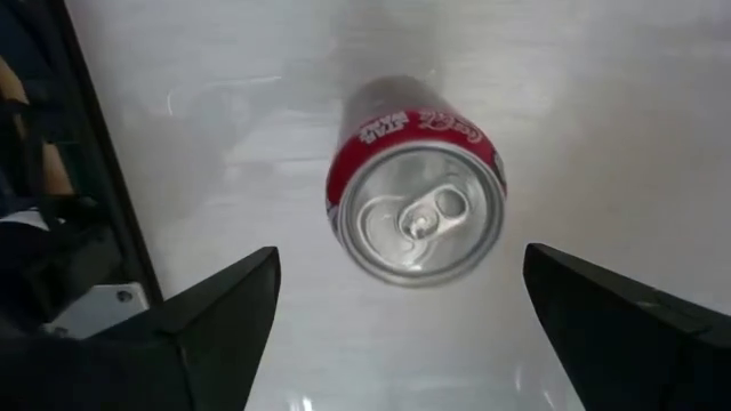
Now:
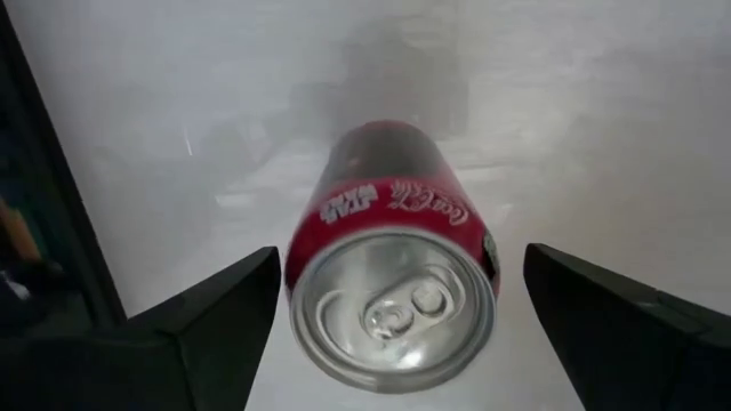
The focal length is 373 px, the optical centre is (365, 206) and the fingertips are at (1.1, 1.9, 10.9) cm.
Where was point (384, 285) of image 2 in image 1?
[413, 192]
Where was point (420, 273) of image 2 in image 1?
[442, 183]
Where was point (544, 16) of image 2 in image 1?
out of view
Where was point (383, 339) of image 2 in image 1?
[413, 239]
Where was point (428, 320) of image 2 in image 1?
[450, 221]
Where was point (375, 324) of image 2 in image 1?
[406, 226]
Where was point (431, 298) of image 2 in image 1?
[451, 203]
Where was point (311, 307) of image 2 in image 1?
[353, 215]
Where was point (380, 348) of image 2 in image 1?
[409, 249]
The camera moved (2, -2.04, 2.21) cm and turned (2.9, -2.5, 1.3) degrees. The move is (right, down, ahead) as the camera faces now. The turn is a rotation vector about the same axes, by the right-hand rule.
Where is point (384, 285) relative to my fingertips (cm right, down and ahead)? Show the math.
In image 1: (413, 192)
Lens distortion: small
Without the rotation = (413, 192) rotated by (-2.9, 2.5, -1.3) degrees = (429, 210)
Parallax in y = 210 - 285 = -75 px
Pixels from centre = 210 - 206 = 4 px
Depth = (focal length * move down - pixels from centre * move ahead) / parallax = (373 * (-2.04) - 4 * 2.21) / (-75) = (-760.92 - 8.84) / (-75) = -769.76 / (-75) = 10.3 cm
Right of the camera = (x - centre x) * depth / focal length = (384 - 365) * 10.3 / 373 = 0.5 cm
Down from the camera = (y - centre y) * depth / focal length = (285 - 206) * 10.3 / 373 = 2.2 cm
Offset = (right, down, depth) - fingertips = (0.5, 2.2, 10.3) - (1.1, 1.9, 10.9) = (-0.6, 0.3, -0.6) cm
Between the fingers? yes
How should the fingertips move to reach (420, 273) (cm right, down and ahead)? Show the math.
In image 1: (442, 183)
Lens distortion: small
Without the rotation = (442, 183) rotated by (-2.9, 2.5, -1.3) degrees = (459, 200)
Parallax in y = 200 - 273 = -73 px
Pixels from centre = 200 - 206 = -6 px
Depth = (focal length * move down - pixels from centre * move ahead) / parallax = (373 * (-2.04) - (-6) * 2.21) / (-73) = (-760.92 - (-13.26)) / (-73) = -747.66 / (-73) = 10.2 cm
Right of the camera = (x - centre x) * depth / focal length = (420 - 365) * 10.2 / 373 = 1.5 cm
Down from the camera = (y - centre y) * depth / focal length = (273 - 206) * 10.2 / 373 = 1.8 cm
Offset = (right, down, depth) - fingertips = (1.5, 1.8, 10.2) - (1.1, 1.9, 10.9) = (0.4, -0.1, -0.7) cm
Between the fingers? yes
